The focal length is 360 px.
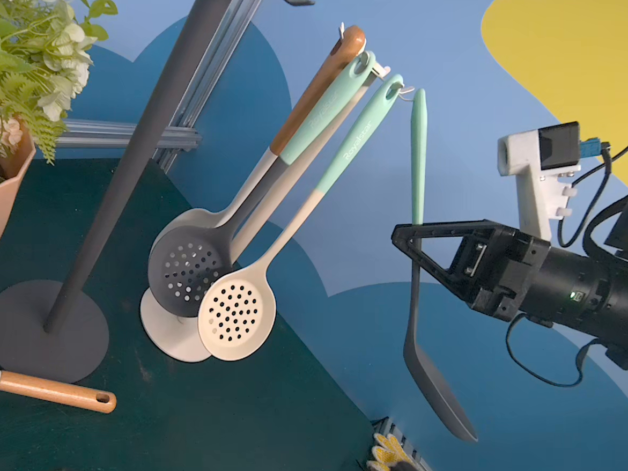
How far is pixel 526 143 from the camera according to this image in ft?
1.125

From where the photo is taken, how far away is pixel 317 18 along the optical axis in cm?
64.4

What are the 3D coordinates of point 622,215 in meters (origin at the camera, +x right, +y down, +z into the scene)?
(0.236, -0.013, 0.356)

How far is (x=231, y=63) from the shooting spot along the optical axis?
0.705 m

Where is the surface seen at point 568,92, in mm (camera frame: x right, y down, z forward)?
(312, -168, 570)

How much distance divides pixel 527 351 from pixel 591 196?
23.3 centimetres

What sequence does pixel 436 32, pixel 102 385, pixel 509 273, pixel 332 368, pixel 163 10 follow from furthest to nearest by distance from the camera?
pixel 332 368 → pixel 436 32 → pixel 163 10 → pixel 102 385 → pixel 509 273

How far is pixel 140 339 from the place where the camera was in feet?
1.452

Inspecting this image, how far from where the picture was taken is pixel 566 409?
650 mm

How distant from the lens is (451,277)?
0.363 metres

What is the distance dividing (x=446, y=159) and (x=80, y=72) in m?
0.523

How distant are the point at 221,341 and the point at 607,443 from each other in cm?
62.2

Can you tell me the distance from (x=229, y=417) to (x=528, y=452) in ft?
1.722

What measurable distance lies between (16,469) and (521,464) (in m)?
0.769

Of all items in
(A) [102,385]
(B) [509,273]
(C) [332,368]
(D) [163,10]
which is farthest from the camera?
(C) [332,368]

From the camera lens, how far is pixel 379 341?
2.377 ft

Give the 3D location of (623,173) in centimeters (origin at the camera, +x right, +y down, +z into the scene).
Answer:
(37.6, -7.0, 57.0)

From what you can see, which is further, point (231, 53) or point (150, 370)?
point (231, 53)

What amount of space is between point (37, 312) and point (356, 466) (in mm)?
534

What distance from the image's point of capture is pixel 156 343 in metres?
0.453

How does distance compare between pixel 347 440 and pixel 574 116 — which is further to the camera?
pixel 347 440

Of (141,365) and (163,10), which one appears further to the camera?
(163,10)

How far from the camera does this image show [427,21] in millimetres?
600
